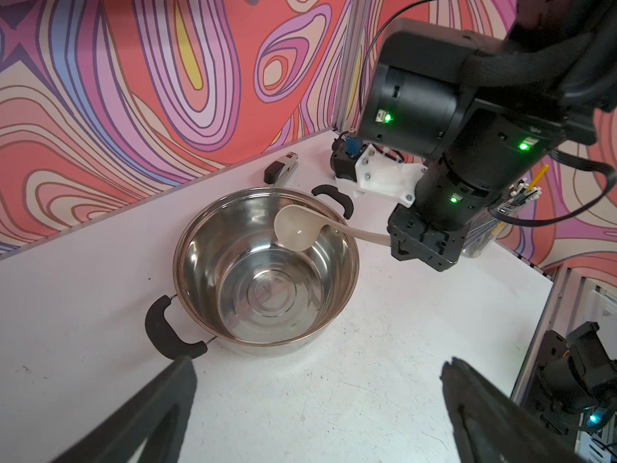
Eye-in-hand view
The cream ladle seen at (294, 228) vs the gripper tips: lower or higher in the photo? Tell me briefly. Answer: The cream ladle seen at (294, 228) is higher in the photo.
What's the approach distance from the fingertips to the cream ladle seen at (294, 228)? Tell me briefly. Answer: About 35.5 cm.
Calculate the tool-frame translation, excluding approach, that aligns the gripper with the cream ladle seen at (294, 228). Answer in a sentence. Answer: Move the gripper 4.5 cm left and 12.4 cm down.
